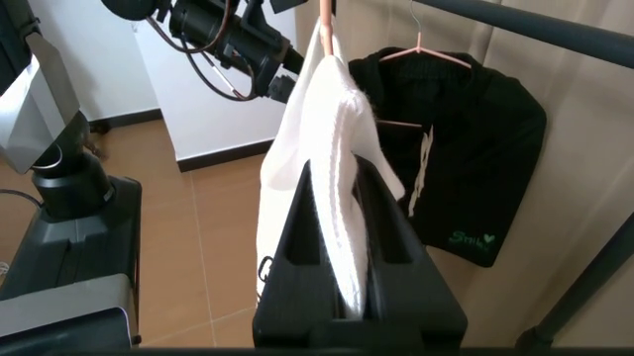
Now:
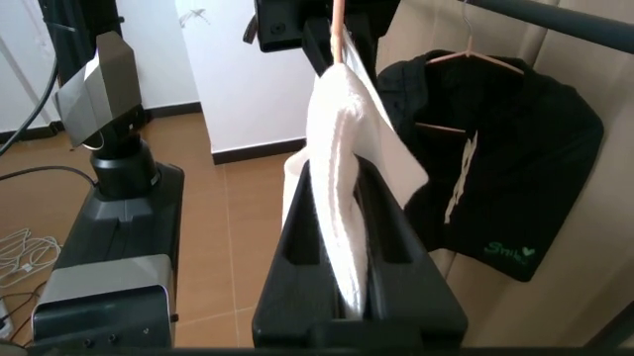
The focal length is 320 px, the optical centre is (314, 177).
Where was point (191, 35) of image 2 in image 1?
[145, 39]
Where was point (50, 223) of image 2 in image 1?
[0, 248]
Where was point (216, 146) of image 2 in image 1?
[181, 153]
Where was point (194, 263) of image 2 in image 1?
[165, 276]
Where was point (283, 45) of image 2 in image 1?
moved
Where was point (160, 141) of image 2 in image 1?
[121, 152]
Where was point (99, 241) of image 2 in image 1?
[48, 266]
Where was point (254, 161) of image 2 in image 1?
[221, 166]
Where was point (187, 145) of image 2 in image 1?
[150, 154]
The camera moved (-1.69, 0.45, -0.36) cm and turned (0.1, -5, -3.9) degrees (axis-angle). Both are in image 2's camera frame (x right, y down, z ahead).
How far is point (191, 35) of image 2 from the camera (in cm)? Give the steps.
In image 1: (145, 39)
Lens distortion: small
Without the rotation = (145, 39) rotated by (-0.1, 5, 3.9) degrees = (189, 35)
Disparity in x = 189 - 191 = -2 px, too small to triangulate
Depth by eye ≈ 163.9 cm
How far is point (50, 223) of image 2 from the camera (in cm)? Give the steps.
In image 1: (0, 248)
Lens distortion: too large to triangulate
Depth by eye ≈ 176.1 cm
